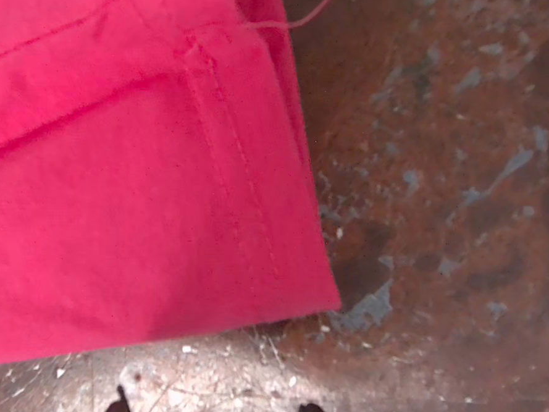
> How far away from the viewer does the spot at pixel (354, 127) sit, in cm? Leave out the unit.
11.3
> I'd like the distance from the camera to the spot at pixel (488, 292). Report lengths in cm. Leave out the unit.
12.1
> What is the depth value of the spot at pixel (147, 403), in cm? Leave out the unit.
12.4
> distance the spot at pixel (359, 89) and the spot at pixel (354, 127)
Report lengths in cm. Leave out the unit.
0.9
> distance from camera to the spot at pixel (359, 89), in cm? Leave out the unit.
11.1
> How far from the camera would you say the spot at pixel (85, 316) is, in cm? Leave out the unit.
10.6
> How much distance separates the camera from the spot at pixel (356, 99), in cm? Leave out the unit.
11.1
